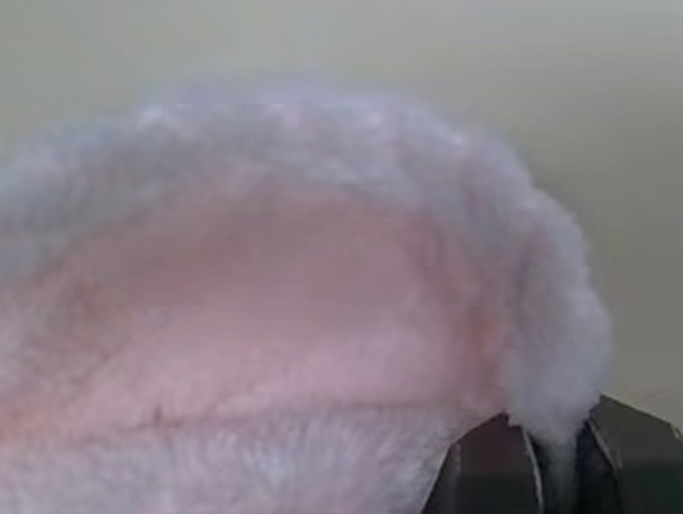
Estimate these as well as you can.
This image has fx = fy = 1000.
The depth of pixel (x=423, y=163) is 92 mm.
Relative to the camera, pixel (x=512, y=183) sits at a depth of 90 mm.
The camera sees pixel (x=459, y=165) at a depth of 91 mm.
